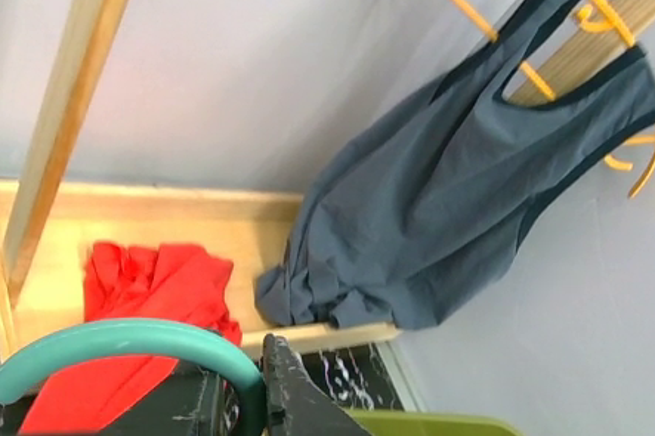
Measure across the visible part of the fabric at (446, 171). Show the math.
Physical size ≈ 23.0 cm
Edge pixels: (392, 110), (516, 251)
Size in the image = √((516 - 392)² + (251 - 110)²) = 188 px
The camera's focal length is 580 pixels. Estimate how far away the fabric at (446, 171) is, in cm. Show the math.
Depth = focal length · physical size / size in the image = 580 · 23.0 / 188 = 71.0 cm
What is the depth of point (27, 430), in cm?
51.6
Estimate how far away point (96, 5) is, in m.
0.35
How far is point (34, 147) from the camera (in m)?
0.48
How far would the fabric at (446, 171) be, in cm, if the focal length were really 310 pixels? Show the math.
Depth = focal length · physical size / size in the image = 310 · 23.0 / 188 = 37.9 cm
